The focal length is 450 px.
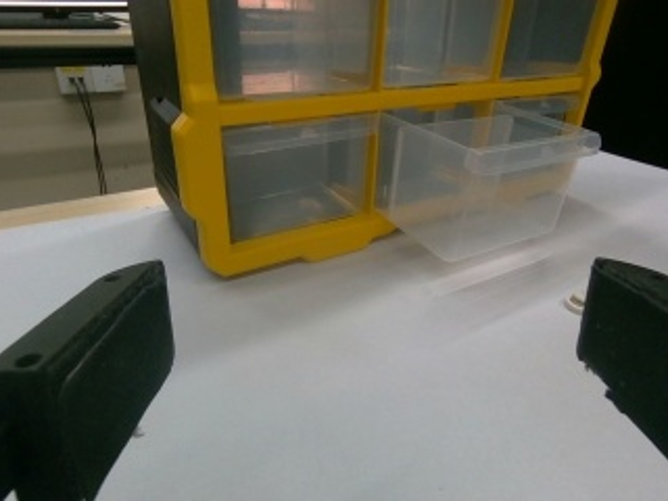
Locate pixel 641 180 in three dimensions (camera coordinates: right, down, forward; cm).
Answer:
(36.3, -8.2, 53.3)

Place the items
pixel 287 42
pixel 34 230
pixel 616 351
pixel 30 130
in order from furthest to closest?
pixel 30 130 > pixel 34 230 > pixel 287 42 > pixel 616 351

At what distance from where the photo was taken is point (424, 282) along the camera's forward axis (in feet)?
1.069

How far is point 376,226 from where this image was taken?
36.2cm

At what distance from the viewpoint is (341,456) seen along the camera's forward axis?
0.202m

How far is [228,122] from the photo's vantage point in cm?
26.3

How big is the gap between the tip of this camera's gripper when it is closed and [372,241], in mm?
265

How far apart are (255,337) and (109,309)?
0.199 meters

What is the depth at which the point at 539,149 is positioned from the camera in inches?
11.29

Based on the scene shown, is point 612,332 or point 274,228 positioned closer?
point 612,332

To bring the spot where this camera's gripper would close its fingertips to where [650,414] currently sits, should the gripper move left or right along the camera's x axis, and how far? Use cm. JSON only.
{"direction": "right", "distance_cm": 4.5}

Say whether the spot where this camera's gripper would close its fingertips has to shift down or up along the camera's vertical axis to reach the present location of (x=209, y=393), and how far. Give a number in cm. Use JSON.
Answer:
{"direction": "down", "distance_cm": 6.5}

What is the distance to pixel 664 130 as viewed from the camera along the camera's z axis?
0.973 metres

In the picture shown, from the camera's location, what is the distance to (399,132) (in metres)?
0.313

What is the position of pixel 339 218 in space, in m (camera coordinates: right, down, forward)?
(0.004, -0.025, 0.354)

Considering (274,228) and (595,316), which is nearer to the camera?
(595,316)

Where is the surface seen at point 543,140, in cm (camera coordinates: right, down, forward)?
(13.4, -7.0, 29.1)

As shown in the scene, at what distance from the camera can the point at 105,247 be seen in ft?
1.147

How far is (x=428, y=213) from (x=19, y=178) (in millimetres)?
1309

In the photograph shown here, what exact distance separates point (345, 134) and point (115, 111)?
3.840ft

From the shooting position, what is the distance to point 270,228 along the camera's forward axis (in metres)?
0.326

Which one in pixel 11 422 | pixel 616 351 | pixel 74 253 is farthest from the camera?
pixel 74 253

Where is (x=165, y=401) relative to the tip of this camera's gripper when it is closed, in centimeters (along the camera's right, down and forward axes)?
(-9.2, 6.8, 11.0)

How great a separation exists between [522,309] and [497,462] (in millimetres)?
126

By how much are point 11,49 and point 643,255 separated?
4.228ft

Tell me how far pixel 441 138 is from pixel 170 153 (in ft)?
0.577
